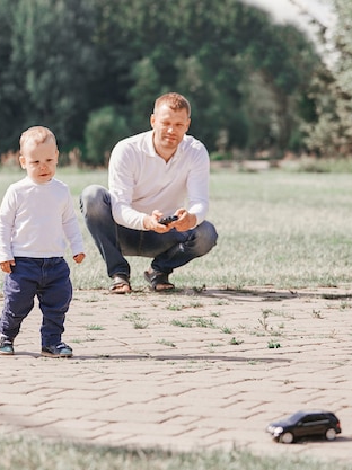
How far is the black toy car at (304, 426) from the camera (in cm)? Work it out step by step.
Opposite edges: (266, 429), (340, 423)
Actual span ≈ 28.2 cm
Apparent span = sqrt((340 - 266)^2 + (429 - 423)^2) = 74 px
Focal length ≈ 1880 px
Depth = focal length * actual span / apparent span = 1880 * 28.2 / 74 = 716.4 cm
